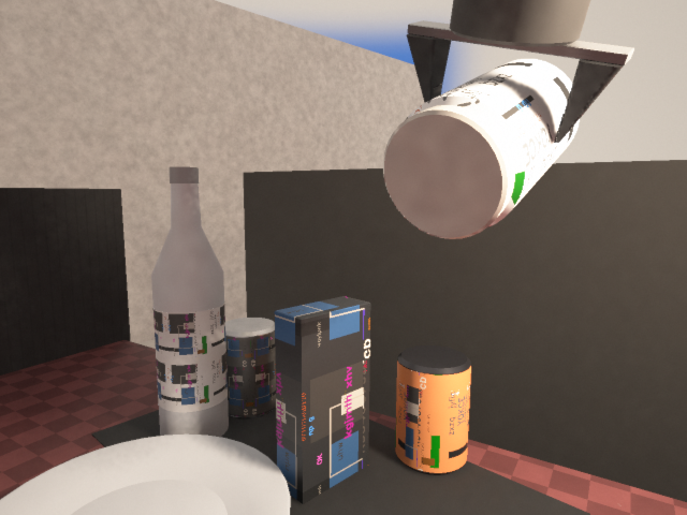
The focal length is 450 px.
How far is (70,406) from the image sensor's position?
23.21 inches

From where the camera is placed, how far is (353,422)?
0.438 metres

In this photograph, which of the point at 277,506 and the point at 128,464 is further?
the point at 128,464

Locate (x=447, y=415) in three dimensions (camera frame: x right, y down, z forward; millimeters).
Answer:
(99, 152, 433)

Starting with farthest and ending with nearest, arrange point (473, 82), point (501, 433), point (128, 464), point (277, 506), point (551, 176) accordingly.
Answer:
point (501, 433) > point (551, 176) > point (128, 464) > point (277, 506) > point (473, 82)

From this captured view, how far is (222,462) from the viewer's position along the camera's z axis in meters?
0.443

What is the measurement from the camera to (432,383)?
42.9 centimetres

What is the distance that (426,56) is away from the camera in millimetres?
290

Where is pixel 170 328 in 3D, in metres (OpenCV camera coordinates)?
(-0.182, 0.075, 0.475)

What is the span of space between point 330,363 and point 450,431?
140 mm

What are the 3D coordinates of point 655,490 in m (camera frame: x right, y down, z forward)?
(0.499, 0.374, 0.724)

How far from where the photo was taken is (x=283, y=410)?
40.9 cm

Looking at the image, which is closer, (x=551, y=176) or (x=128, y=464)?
(x=128, y=464)

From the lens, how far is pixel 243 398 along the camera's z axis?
546mm

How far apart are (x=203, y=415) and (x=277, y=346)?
0.159 m

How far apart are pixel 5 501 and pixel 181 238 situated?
26.8 centimetres

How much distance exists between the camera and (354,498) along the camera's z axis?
0.411 meters

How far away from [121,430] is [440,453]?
14.27 inches

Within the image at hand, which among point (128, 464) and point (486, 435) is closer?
point (128, 464)

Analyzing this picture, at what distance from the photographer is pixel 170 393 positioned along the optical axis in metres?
0.487

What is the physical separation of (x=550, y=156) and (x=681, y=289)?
1.817ft

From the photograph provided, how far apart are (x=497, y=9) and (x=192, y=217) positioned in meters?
0.359

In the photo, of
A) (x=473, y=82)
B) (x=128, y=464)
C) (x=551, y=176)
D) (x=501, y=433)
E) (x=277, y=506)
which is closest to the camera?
(x=473, y=82)
